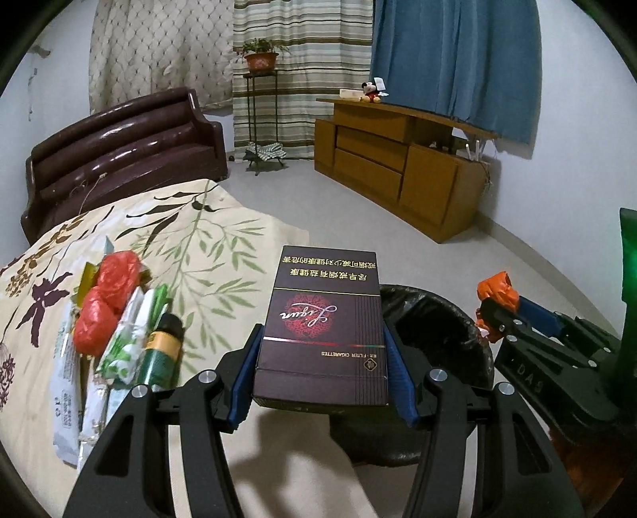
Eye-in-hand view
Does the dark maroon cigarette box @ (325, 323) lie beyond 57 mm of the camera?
Yep

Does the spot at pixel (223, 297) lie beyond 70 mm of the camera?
Yep

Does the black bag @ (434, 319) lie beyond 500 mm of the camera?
Nope

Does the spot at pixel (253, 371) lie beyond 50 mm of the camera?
Yep

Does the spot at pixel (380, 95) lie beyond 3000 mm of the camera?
Nope

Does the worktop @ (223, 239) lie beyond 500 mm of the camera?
Nope

